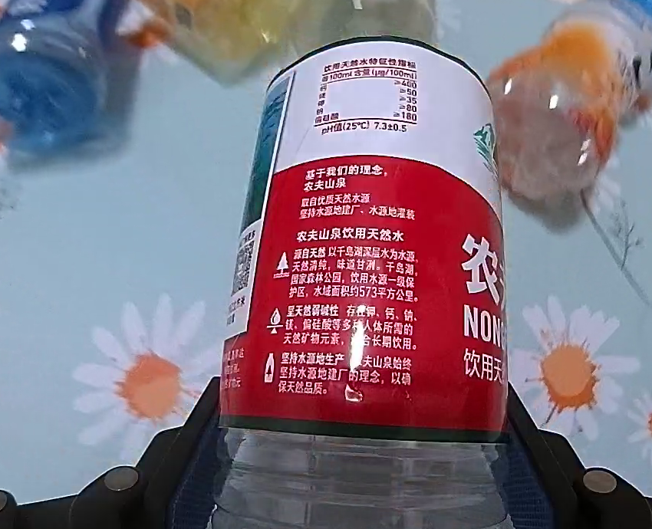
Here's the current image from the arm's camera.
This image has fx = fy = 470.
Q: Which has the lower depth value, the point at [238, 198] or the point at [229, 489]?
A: the point at [229, 489]
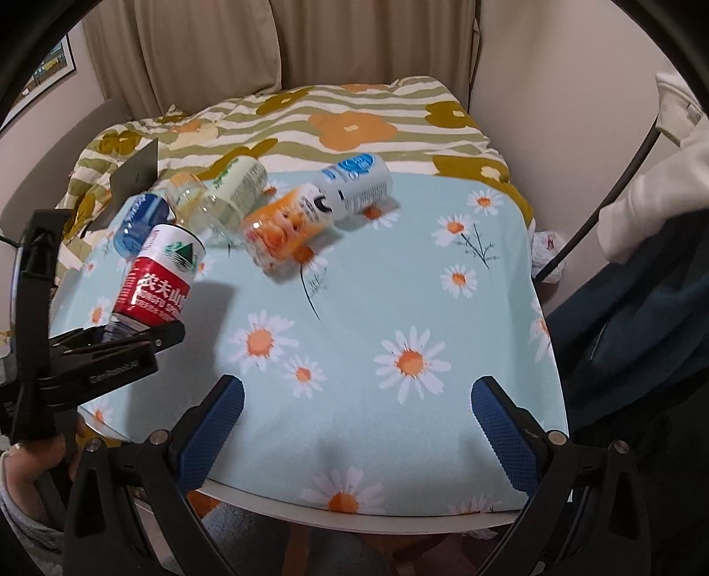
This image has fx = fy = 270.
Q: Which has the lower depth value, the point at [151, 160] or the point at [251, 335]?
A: the point at [251, 335]
